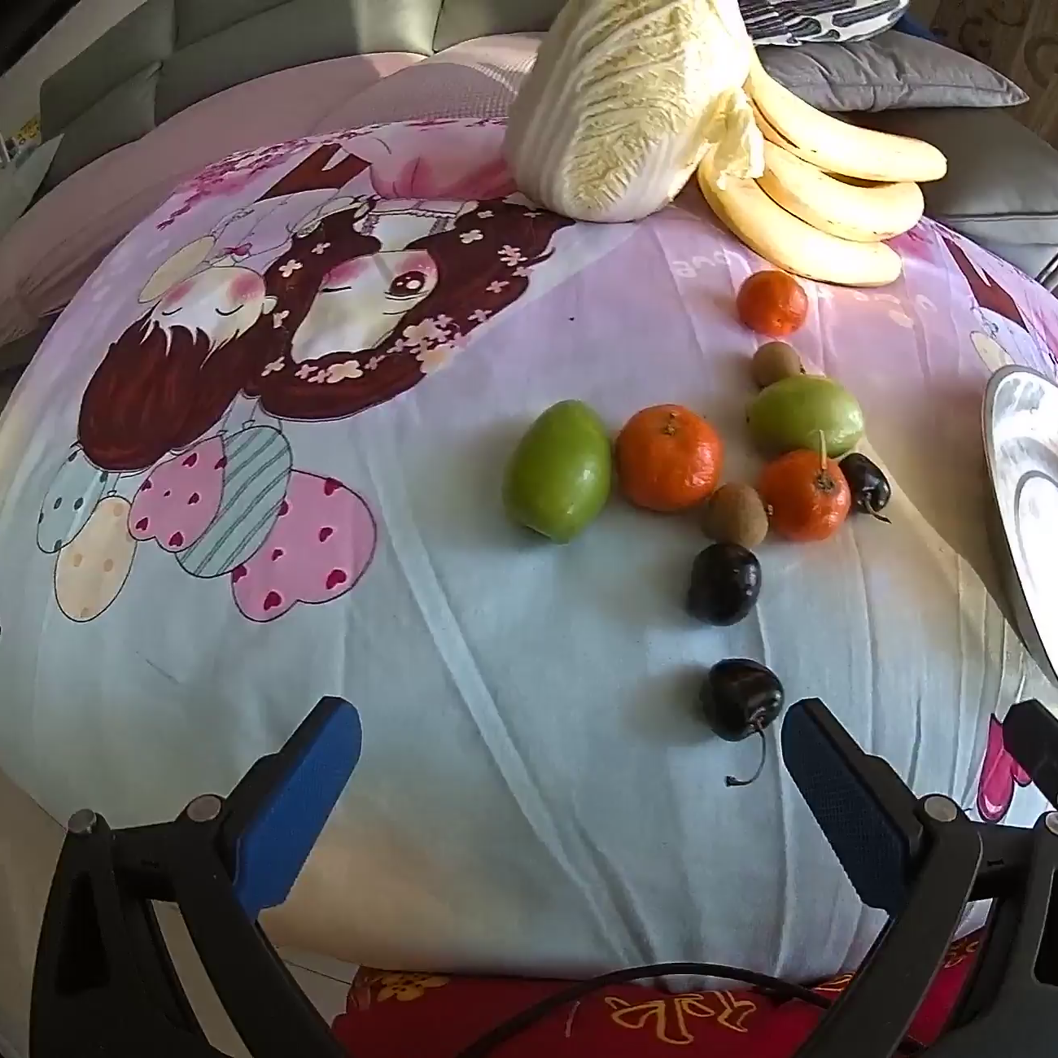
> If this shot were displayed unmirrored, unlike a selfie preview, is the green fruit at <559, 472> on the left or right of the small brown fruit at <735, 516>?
left
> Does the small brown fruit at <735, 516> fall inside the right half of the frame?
yes
